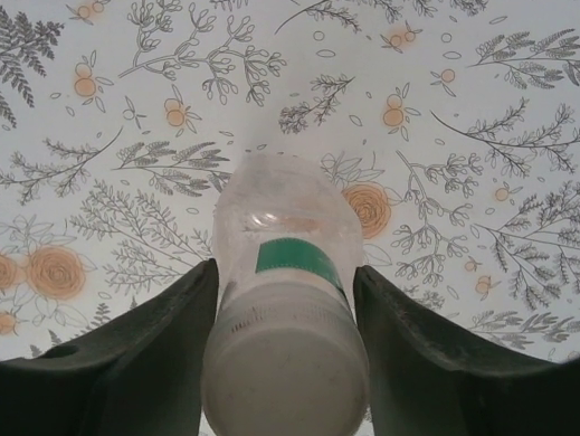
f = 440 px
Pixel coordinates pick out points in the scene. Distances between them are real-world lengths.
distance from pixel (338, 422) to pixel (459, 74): 24 centimetres
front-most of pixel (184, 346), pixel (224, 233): pixel (184, 346)
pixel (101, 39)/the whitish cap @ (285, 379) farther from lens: pixel (101, 39)
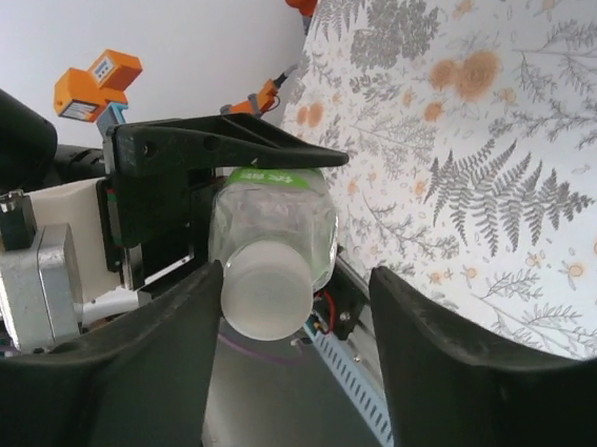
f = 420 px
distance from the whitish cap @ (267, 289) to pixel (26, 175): 20 centimetres
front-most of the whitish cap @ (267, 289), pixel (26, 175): the whitish cap @ (267, 289)
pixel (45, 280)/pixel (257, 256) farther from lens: pixel (45, 280)
